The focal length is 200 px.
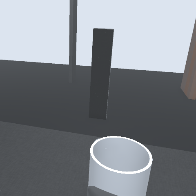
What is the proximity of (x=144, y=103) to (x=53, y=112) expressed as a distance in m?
1.22

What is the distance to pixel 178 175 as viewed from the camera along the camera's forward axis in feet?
1.24

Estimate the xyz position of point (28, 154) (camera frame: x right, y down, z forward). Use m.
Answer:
(-0.140, 0.115, 0.389)

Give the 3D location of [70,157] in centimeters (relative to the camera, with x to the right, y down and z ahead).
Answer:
(-5.4, 11.9, 39.3)

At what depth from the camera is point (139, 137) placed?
192.4 cm

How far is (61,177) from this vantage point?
13.44 inches

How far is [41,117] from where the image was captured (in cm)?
214.2

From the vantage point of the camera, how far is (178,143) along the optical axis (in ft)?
6.19

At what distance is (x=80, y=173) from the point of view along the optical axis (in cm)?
35.6

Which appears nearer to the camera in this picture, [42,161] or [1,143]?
[42,161]

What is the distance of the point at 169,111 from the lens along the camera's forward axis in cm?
254.6

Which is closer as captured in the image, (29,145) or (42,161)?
(42,161)

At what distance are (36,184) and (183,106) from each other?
270.0cm

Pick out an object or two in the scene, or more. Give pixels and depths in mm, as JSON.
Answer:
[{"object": "mug", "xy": [121, 160], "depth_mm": 292}]

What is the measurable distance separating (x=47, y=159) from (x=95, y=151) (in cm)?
15.6

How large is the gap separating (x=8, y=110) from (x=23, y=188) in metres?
2.15

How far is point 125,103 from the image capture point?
2703mm
